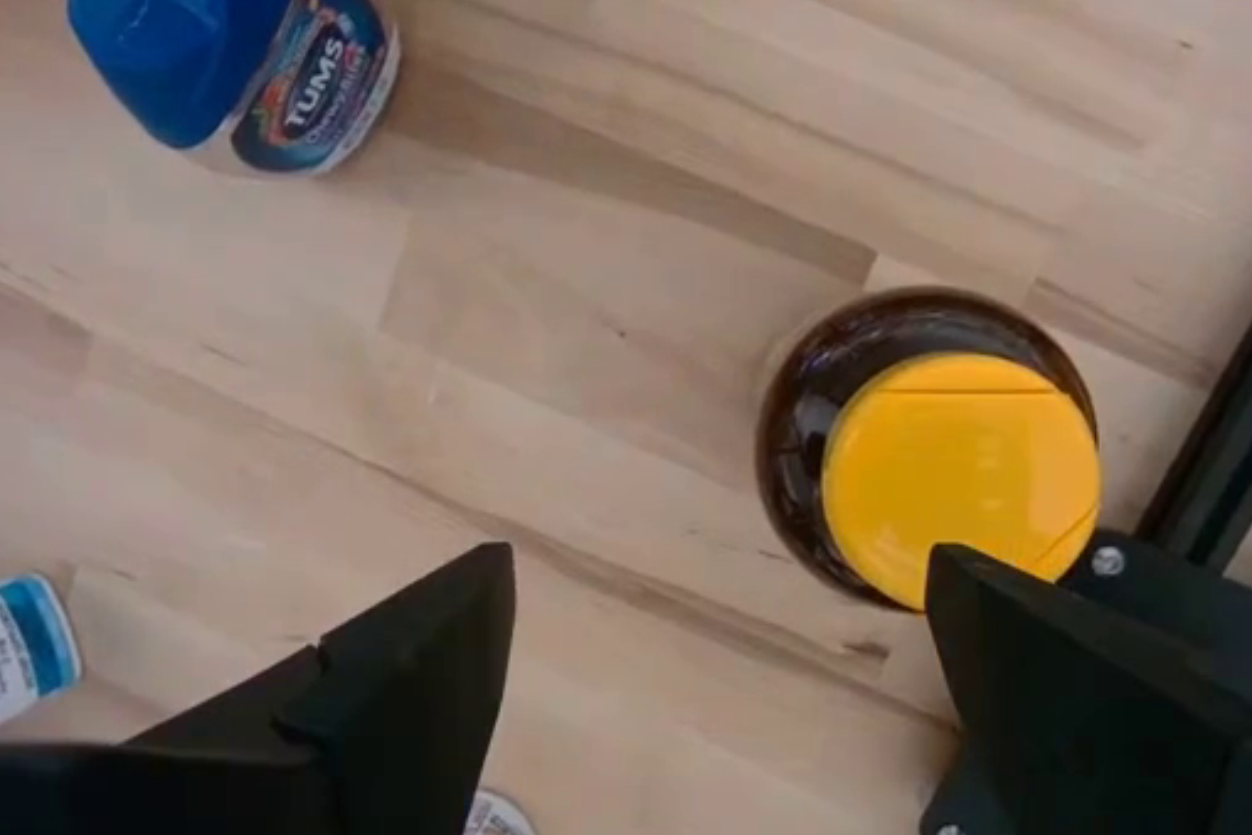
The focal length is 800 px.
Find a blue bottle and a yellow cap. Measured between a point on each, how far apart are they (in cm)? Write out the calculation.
Blue bottle: pixel (247, 70), depth ≈ 20.7 cm
Yellow cap: pixel (959, 451), depth ≈ 13.9 cm
Gap across the image ≈ 18.7 cm
Depth gap = 20.7 - 13.9 = 6.8 cm
Straight-line distance = √(gap across the image² + depth gap²) = √(18.7² + 6.8²) = 19.9 cm
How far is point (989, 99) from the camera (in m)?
0.254
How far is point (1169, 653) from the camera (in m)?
0.073
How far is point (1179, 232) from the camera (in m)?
0.253
